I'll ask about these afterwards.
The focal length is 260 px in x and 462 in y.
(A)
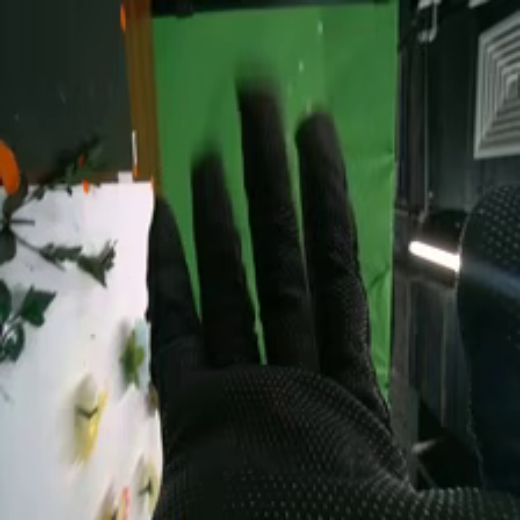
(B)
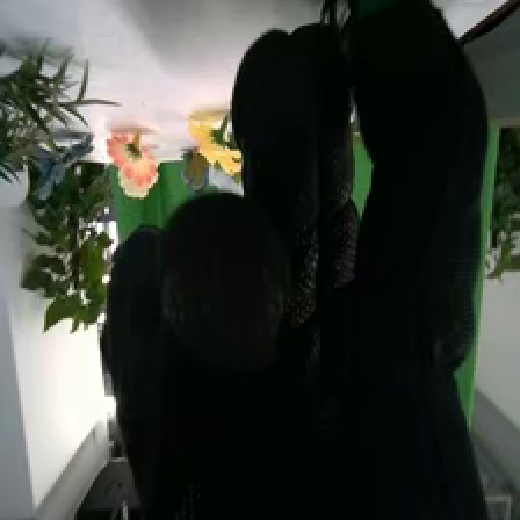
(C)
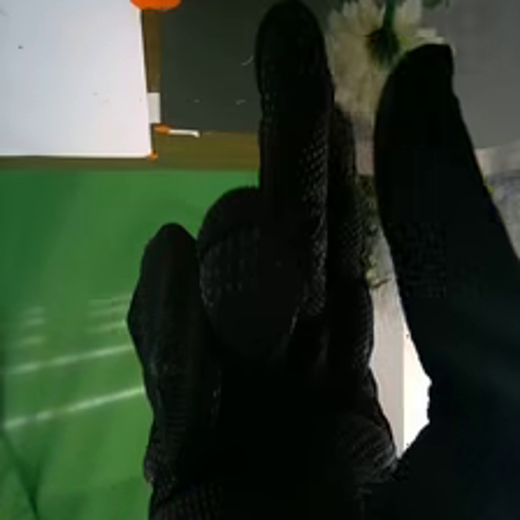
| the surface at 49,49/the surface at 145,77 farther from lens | The surface at 145,77 |
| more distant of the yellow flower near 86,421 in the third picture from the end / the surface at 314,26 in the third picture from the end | The surface at 314,26 in the third picture from the end |
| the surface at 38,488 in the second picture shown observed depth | 247.7 cm |
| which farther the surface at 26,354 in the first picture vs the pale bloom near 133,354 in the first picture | The pale bloom near 133,354 in the first picture |
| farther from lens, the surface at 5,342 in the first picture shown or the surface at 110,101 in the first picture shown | The surface at 110,101 in the first picture shown |
